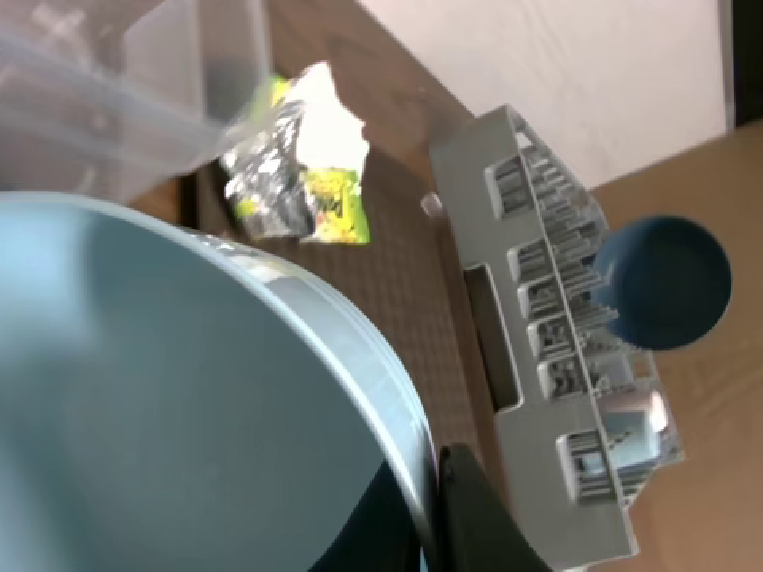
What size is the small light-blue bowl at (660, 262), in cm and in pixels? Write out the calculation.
Real span ≈ 19.6 cm
Edge pixels: (629, 224), (695, 338)
Span in the image = √((695 − 629)² + (338 − 224)²) = 132 px
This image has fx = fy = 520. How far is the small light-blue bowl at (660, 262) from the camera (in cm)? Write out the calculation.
Depth = focal length × real span ÷ span in the image = 520 × 19.6 ÷ 132 = 77.2 cm
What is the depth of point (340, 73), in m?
0.470
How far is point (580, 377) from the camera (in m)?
0.482
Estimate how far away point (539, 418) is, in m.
0.492
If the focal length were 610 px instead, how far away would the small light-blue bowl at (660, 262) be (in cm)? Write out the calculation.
Depth = focal length × real span ÷ span in the image = 610 × 19.6 ÷ 132 = 90.6 cm
